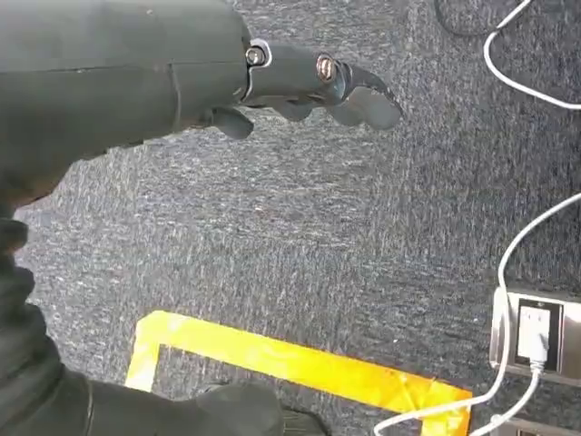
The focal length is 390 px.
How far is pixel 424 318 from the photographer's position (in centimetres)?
44.8

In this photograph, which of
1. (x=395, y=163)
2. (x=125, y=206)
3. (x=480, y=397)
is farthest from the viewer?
(x=125, y=206)

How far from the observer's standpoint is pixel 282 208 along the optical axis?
53.9 cm

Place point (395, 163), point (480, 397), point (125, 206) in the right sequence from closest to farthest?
point (480, 397) → point (395, 163) → point (125, 206)

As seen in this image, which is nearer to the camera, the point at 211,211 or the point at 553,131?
the point at 553,131

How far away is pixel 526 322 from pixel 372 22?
0.429 metres

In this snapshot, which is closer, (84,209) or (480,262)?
(480,262)

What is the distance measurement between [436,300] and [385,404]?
5.30 inches

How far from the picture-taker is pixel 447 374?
1.405 ft

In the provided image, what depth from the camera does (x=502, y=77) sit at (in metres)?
0.459

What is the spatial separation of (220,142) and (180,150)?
74 mm

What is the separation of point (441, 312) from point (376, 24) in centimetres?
39.4

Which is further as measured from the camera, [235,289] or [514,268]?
[235,289]

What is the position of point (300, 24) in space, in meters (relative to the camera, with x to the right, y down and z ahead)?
(0.015, -0.289, 0.581)

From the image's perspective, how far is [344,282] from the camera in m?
0.489

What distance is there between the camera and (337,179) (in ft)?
1.699

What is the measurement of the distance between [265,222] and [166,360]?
9.79 inches

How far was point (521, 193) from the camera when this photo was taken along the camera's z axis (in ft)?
1.421

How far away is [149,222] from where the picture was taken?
0.622 metres

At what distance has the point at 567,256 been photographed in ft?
1.330

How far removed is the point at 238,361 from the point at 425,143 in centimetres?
37.6

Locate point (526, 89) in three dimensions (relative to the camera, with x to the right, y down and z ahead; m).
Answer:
(0.276, -0.151, 0.448)

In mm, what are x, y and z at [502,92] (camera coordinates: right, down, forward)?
(255, -151, 460)
